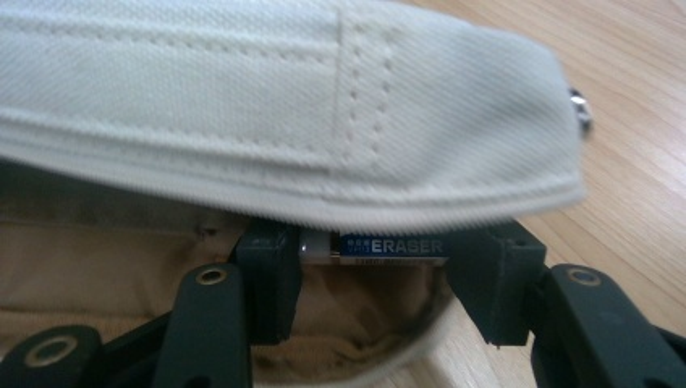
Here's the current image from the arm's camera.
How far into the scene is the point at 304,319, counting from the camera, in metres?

The point at 304,319 sits about 0.117 m away.

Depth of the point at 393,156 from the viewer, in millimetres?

60 mm, roughly.

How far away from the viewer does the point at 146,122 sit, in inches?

The depth is 2.5 in.

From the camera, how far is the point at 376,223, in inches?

Roughly 2.5 in from the viewpoint.

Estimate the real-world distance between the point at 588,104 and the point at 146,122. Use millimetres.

The distance is about 186 mm.

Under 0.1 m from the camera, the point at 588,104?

nope

